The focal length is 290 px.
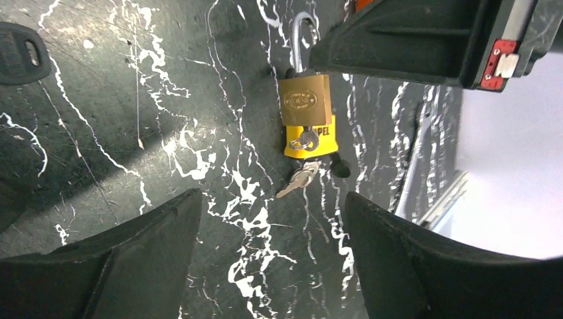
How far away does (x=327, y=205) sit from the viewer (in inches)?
13.17

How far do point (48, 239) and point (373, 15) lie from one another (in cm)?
21.8

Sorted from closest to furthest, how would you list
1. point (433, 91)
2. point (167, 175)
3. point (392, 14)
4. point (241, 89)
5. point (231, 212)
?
point (392, 14) → point (167, 175) → point (241, 89) → point (231, 212) → point (433, 91)

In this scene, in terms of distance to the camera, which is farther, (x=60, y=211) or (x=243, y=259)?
(x=243, y=259)

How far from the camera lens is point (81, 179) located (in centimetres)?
16.4

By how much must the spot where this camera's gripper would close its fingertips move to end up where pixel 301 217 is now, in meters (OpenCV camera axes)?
(0.030, 0.042, 0.159)

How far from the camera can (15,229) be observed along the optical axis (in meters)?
0.150

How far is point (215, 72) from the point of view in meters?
0.203

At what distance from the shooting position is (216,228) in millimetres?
237

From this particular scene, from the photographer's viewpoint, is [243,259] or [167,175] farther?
[243,259]

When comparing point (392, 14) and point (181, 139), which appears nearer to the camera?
point (392, 14)

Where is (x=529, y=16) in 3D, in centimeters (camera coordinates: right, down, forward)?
(9.9, -5.7, 11.1)

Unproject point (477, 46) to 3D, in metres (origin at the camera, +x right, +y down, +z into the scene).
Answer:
(0.088, -0.051, 0.124)

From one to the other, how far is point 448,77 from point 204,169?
0.165 meters

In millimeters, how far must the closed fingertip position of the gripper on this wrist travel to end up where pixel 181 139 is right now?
87

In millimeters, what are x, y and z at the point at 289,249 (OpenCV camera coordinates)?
(14, 93, 308)

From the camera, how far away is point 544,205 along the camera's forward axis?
1.900 ft

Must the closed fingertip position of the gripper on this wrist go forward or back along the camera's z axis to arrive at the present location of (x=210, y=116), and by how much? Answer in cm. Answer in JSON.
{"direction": "forward", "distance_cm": 5.9}

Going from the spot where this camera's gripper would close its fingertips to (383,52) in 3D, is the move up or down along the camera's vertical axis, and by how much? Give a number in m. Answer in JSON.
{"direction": "up", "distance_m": 0.077}

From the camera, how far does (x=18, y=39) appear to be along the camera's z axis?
0.425 ft

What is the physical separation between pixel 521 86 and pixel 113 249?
2.205ft

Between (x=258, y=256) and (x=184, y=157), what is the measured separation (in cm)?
13.0

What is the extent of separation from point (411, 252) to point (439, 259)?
1.3 centimetres

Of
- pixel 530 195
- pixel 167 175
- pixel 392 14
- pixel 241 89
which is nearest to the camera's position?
pixel 392 14

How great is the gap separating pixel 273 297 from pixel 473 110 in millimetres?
557

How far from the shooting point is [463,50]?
0.130m

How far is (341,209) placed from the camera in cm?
35.7
